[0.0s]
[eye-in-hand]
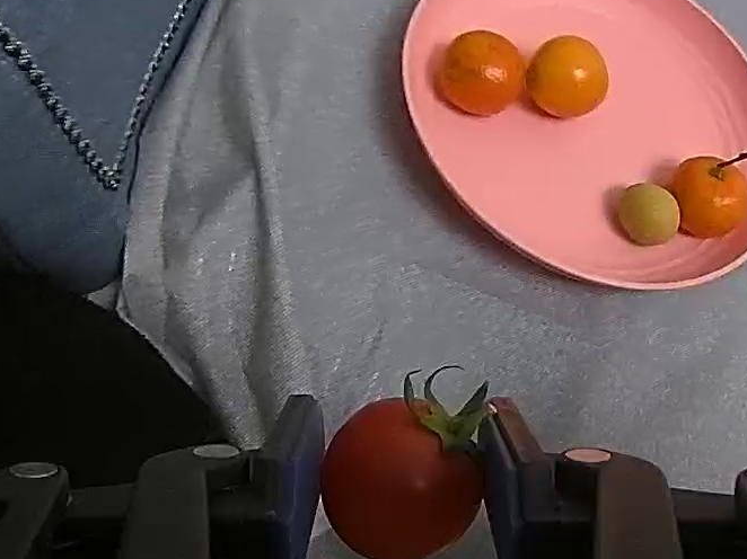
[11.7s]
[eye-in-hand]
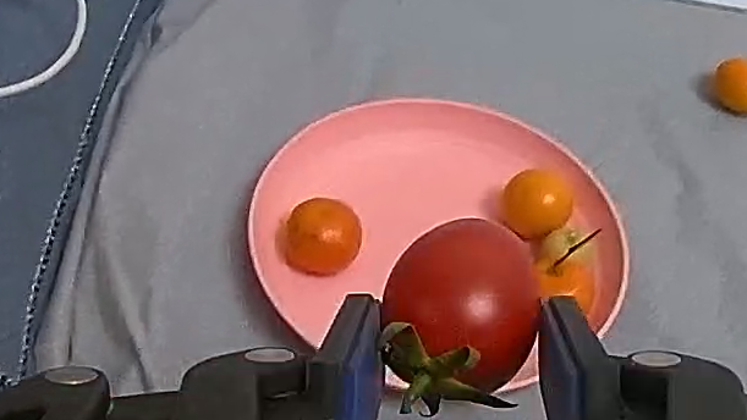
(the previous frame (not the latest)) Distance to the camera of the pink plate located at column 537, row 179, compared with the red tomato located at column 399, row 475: farther.
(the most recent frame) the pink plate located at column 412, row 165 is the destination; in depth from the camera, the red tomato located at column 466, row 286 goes farther
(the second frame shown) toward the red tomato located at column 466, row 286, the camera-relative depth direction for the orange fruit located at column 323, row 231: closer
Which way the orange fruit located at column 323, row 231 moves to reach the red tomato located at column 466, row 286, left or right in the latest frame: right.
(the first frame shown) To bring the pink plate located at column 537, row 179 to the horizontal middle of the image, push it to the left.
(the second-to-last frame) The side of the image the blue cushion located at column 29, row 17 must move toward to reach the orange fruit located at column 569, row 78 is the right.
